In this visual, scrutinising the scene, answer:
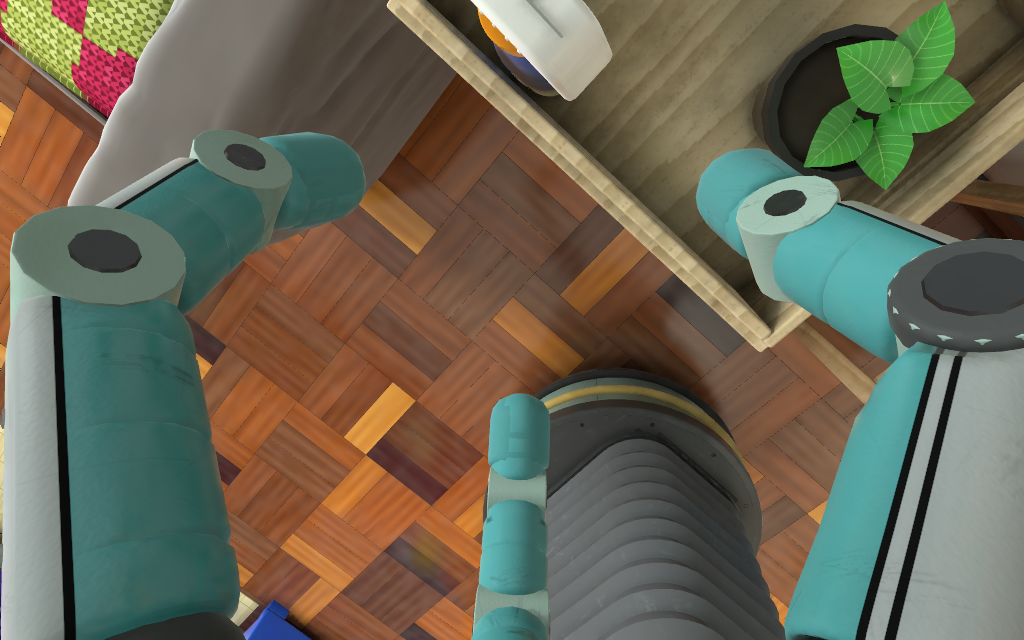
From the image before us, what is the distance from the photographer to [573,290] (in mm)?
1186

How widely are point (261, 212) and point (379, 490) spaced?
57.11 inches

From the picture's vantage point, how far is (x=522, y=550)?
0.454 ft

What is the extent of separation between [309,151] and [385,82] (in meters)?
0.676

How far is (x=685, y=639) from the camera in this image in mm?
609

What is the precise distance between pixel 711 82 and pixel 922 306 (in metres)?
0.320

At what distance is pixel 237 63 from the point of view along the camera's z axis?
1.656 feet

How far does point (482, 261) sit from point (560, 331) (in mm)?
233

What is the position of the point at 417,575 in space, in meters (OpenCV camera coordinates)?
(-0.262, 0.709, 1.516)

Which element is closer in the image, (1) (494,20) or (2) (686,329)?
(1) (494,20)

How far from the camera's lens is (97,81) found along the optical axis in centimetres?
61.6

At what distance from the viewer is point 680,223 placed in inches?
14.59

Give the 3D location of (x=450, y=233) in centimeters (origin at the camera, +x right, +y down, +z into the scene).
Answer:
(-13.3, -18.6, 117.7)

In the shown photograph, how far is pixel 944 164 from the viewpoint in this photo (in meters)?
0.287

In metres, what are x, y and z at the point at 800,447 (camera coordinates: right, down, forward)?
(0.658, 0.291, 1.245)

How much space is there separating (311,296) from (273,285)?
0.306 ft

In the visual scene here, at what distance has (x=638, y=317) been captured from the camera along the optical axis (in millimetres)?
1189

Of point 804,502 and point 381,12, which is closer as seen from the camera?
point 381,12

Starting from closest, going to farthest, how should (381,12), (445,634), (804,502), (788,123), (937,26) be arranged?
(937,26) → (788,123) → (381,12) → (804,502) → (445,634)

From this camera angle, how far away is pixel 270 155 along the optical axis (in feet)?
0.326

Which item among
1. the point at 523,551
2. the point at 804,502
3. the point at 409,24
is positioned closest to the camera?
the point at 523,551

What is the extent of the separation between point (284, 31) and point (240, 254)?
1.642 ft
